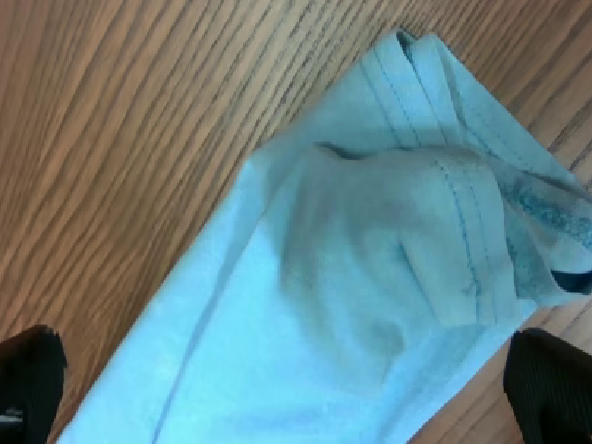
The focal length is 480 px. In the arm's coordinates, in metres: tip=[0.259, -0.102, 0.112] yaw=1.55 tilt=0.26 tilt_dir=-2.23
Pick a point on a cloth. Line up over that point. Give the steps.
Cloth: pixel (403, 226)
Where the gripper would land: (331, 217)
Gap right in the image ≈ 0.025 m
Gap up in the image ≈ 0.001 m
Image right, in the arm's axes = (cos(yaw), sin(yaw)) = (cos(1.55), sin(1.55)) = (0.021, 1.000)
Image up, in the arm's axes = (-sin(yaw), cos(yaw)) = (-1.000, 0.021)
Move = gap right * image right + gap up * image up = 0.025 * (0.021, 1.000) + 0.001 * (-1.000, 0.021) = (0.000, 0.025) m
Goal = tip + move = (0.259, -0.102) + (0.000, 0.025) = (0.259, -0.077) m
Distance to move = sqrt(0.000^2 + 0.025^2) = 0.025 m
Lined up before moving (within 0.02 m)? 0.025 >= 0.02, so no
